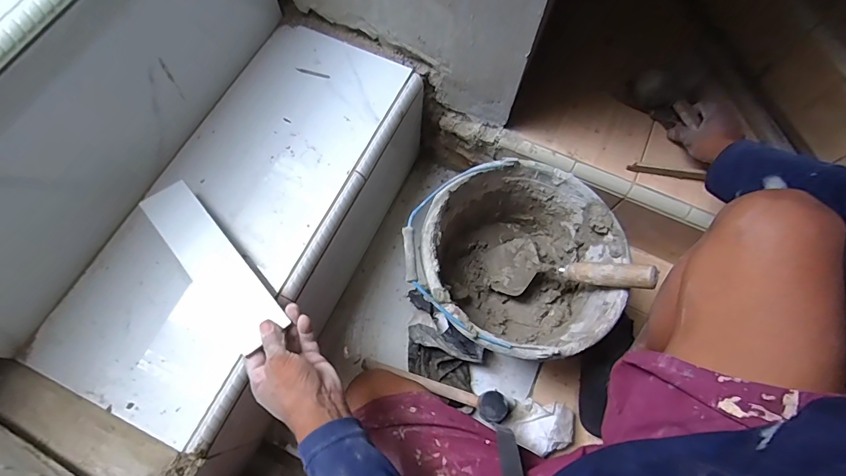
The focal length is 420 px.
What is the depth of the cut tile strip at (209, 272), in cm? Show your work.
Edges: (152, 195), (261, 345)
Actual span: about 22.4 cm
Apparent span = sqrt((261 - 152)^2 + (345 - 195)^2) = 185 px
Distance from the camera = focal length * actual span / apparent span = 420 * 22.4 / 185 = 50.9 cm
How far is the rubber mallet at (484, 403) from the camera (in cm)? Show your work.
Edges: (364, 358), (504, 419)
Actual span: about 26.3 cm
Apparent span = sqrt((504 - 364)^2 + (419 - 358)^2) = 153 px
Distance from the camera = focal length * actual span / apparent span = 420 * 26.3 / 153 = 72.2 cm
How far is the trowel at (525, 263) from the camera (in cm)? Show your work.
Edges: (485, 278), (657, 269)
Actual span: about 26.2 cm
Apparent span = sqrt((657 - 485)^2 + (278 - 269)^2) = 172 px
Distance from the camera = focal length * actual span / apparent span = 420 * 26.2 / 172 = 64.0 cm
